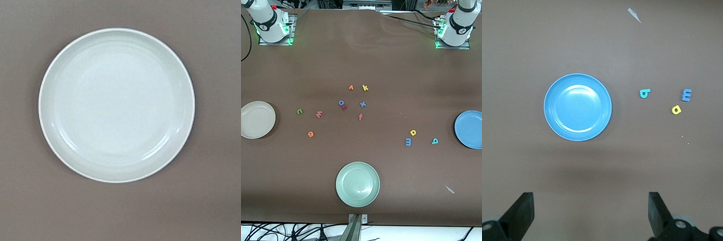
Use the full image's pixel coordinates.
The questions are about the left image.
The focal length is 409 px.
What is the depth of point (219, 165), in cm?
56.1
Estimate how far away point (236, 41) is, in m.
0.514
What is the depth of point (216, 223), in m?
0.586
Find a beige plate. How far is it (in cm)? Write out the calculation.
Pixel: (117, 105)
Edges: (38, 106), (195, 106)
Size in the image = 195 - 38 = 157 px
True size ≈ 20.0 cm
Distance from the camera = focal length · true size / size in the image = 409 · 20.0 / 157 = 52.1 cm
